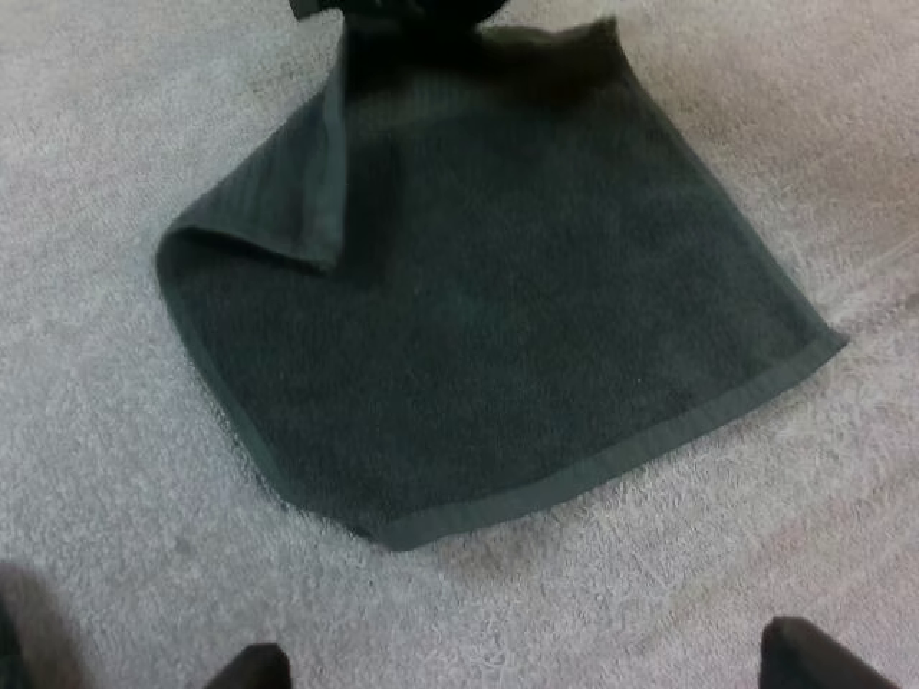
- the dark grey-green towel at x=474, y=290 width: 10.9 inches
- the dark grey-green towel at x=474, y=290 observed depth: 17.1 inches
